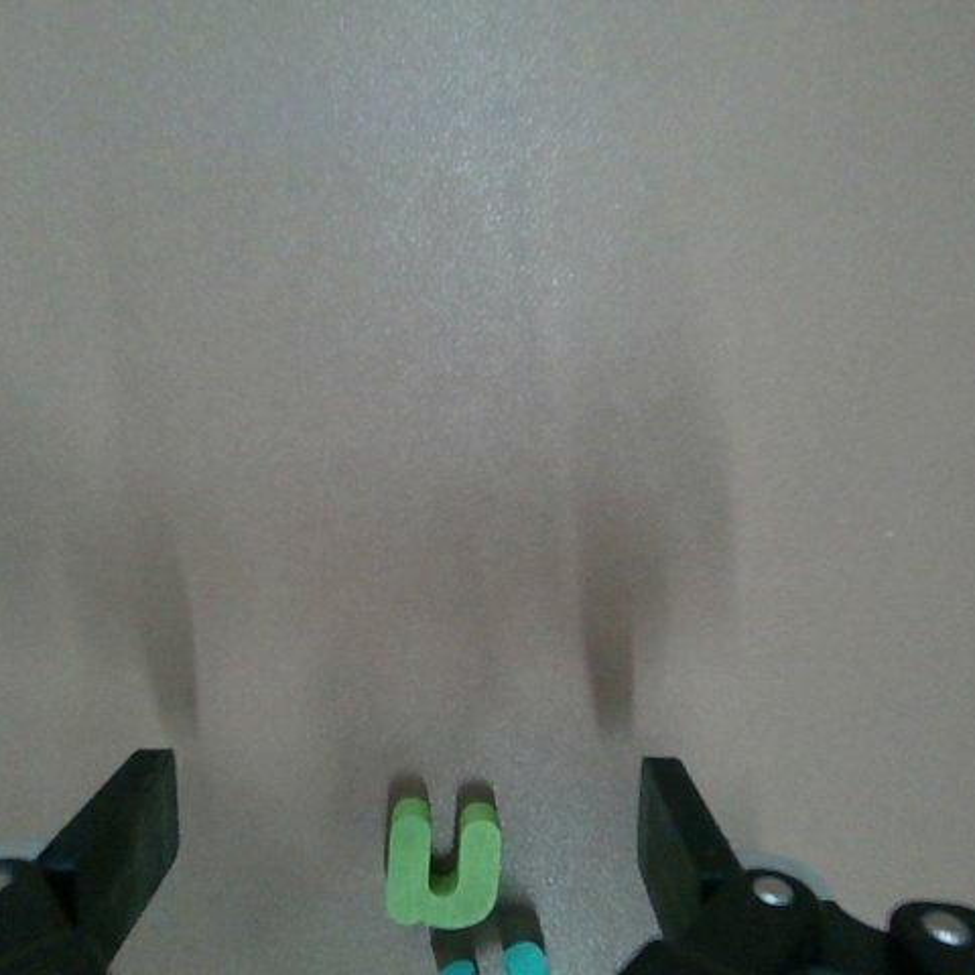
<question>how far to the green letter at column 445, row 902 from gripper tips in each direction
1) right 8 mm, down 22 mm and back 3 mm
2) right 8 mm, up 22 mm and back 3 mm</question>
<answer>1)</answer>
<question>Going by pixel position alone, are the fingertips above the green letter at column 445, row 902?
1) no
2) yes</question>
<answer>2)</answer>
